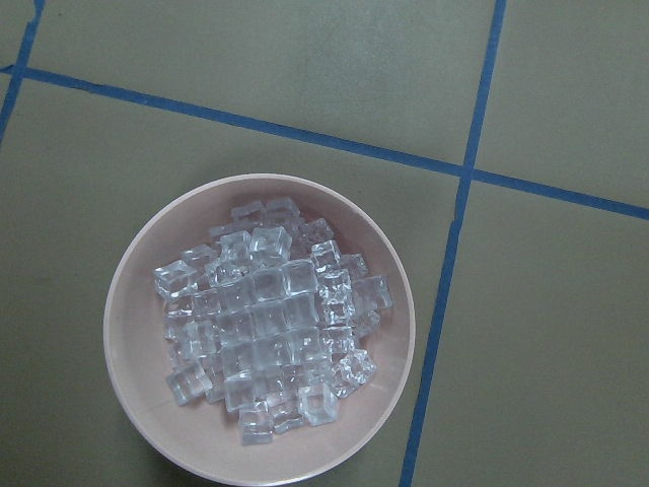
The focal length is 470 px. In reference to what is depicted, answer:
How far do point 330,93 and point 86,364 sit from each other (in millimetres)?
311

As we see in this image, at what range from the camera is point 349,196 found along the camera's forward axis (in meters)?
0.41

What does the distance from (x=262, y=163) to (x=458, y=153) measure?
0.17 metres

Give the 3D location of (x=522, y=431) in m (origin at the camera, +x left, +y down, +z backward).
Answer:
(-0.169, 0.163, -0.402)

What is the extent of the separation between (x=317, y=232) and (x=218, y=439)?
16.7 centimetres

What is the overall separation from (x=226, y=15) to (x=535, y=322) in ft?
1.27

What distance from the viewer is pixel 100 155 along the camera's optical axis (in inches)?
15.95

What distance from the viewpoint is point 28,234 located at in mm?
397

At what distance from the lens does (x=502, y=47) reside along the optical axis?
0.43m

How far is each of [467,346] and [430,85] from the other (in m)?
0.23

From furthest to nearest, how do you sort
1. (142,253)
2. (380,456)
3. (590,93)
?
(590,93), (380,456), (142,253)

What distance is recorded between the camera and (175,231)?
336 mm

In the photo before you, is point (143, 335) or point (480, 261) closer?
point (143, 335)

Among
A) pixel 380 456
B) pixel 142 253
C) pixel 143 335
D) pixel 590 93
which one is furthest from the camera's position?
pixel 590 93

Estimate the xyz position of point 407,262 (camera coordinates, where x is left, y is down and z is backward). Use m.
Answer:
(-0.071, 0.018, -0.409)

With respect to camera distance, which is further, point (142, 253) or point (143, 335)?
point (143, 335)

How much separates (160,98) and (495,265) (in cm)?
32.8

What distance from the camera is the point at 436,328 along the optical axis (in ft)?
1.33

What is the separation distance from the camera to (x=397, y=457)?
0.40 metres

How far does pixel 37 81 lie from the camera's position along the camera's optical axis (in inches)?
16.06

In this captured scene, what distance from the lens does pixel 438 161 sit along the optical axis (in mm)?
417

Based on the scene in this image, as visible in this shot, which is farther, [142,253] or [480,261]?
[480,261]

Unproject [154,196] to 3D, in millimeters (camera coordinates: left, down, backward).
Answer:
(148, -39, -404)
